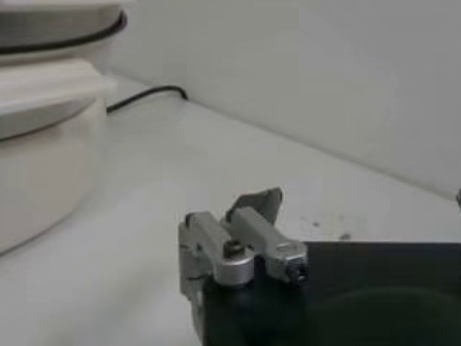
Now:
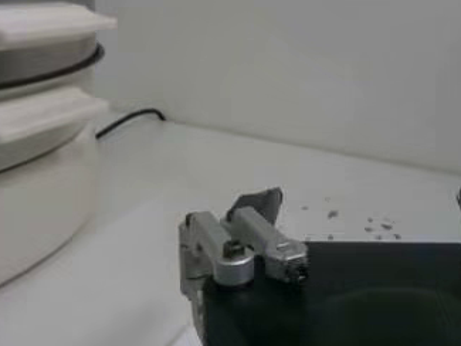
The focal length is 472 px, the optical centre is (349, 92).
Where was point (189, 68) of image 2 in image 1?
[218, 50]
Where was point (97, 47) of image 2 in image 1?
[119, 17]
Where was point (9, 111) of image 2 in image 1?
[2, 80]
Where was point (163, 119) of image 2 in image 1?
[186, 99]
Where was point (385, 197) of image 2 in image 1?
[403, 223]
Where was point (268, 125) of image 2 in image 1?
[291, 122]
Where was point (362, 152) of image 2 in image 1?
[385, 167]
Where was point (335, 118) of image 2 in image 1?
[362, 126]
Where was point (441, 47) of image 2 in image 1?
out of view
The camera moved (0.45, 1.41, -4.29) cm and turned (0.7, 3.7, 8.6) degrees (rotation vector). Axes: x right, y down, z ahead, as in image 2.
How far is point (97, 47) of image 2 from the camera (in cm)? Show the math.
In image 1: (119, 17)
Lens distortion: small
With the camera's turn undone = (119, 17) rotated by (-0.7, -3.7, -8.6) degrees = (72, 59)
Disparity in x = 72 - 97 = -25 px
Pixels from centre = 72 - 349 = -277 px
Depth = (focal length × move right - pixels from centre × move ahead) / disparity = (472 × 0.45 - (-277) × (-4.29)) / (-25) = (212.4 - 1188.33) / (-25) = -975.93 / (-25) = 39.0 cm
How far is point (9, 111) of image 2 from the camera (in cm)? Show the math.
In image 1: (2, 80)
Lens distortion: too large to triangulate
Depth ≈ 28.1 cm
